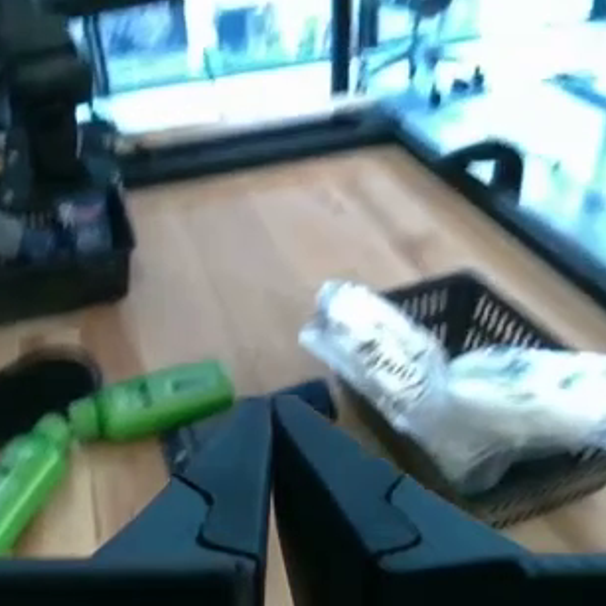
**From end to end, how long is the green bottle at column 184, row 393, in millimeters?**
98 millimeters, roughly.

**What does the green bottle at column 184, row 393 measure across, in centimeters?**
Best guess: 3 centimeters.

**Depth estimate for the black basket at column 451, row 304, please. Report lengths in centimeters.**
The camera is 41 centimeters from the black basket at column 451, row 304.

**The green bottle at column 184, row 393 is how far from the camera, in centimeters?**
I'd say 38 centimeters.

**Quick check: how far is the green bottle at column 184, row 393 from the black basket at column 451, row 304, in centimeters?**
The distance is about 18 centimeters.

